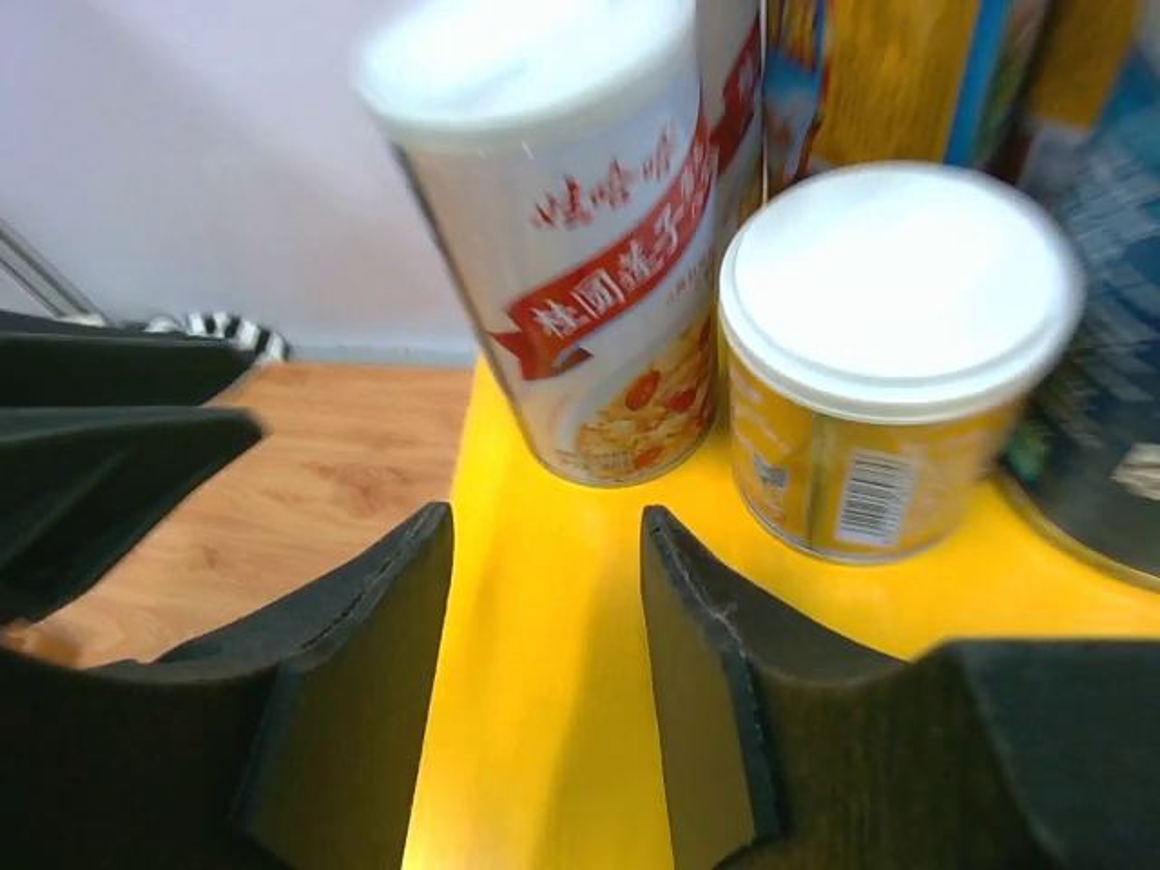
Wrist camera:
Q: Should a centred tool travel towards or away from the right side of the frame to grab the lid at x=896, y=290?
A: Towards
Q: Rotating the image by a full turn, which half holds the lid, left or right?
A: Right
